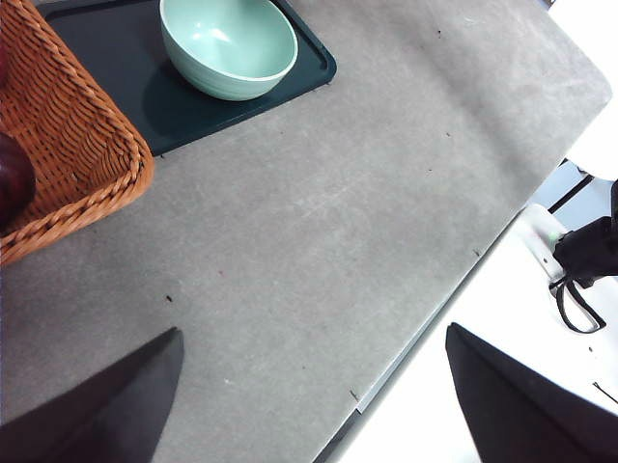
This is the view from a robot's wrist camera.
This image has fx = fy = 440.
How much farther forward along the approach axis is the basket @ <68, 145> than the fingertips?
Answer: Approx. 8.2 in.
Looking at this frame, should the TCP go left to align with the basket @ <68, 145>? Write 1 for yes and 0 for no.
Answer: 1
